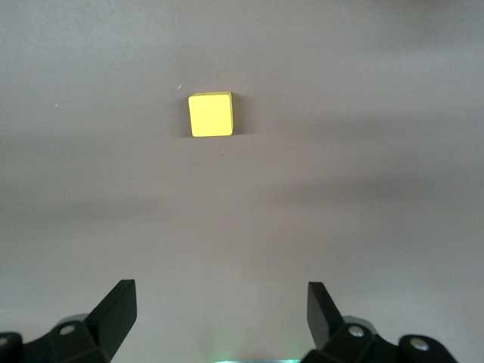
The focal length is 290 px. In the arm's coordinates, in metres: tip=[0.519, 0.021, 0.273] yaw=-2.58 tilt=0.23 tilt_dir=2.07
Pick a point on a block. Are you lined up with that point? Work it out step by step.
Block: at (212, 116)
Where the gripper would land: (236, 157)
Gap right in the image ≈ -0.028 m
Gap up in the image ≈ 0.067 m
Image right, in the arm's axes = (cos(yaw), sin(yaw)) = (cos(-2.58), sin(-2.58)) = (-0.846, -0.533)
Image up, in the arm's axes = (-sin(yaw), cos(yaw)) = (0.533, -0.846)
Move = gap right * image right + gap up * image up = -0.028 * (-0.846, -0.533) + 0.067 * (0.533, -0.846) = (0.059, -0.042) m
Target = tip + move = (0.519, 0.021) + (0.059, -0.042) = (0.578, -0.021) m
Distance to move = sqrt(0.059^2 + (-0.042)^2) = 0.072 m
Lined up (within 0.02 m)? 0.072 >= 0.02, so no
